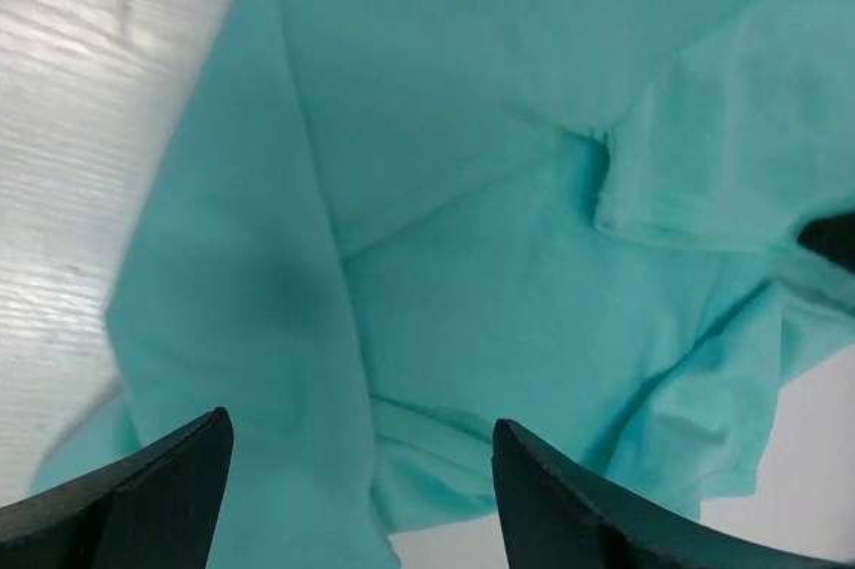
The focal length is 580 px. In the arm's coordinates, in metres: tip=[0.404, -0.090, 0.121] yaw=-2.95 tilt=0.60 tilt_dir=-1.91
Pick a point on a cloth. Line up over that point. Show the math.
Cloth: pixel (396, 248)
Spot straight below the gripper: (298, 330)
Gap right in the picture: about 0.046 m
Gap up in the picture: about 0.026 m
Picture right, in the arm's axes = (cos(yaw), sin(yaw)) = (cos(-2.95), sin(-2.95)) = (-0.982, -0.190)
Picture up, in the arm's axes = (-sin(yaw), cos(yaw)) = (0.190, -0.982)
Move = gap right * picture right + gap up * picture up = 0.046 * (-0.982, -0.190) + 0.026 * (0.190, -0.982) = (-0.040, -0.034) m
Target = tip + move = (0.404, -0.090) + (-0.040, -0.034) = (0.364, -0.124) m
Length of the move = sqrt((-0.040)^2 + (-0.034)^2) = 0.052 m
Lined up already (within 0.02 m)? 0.052 >= 0.02, so no
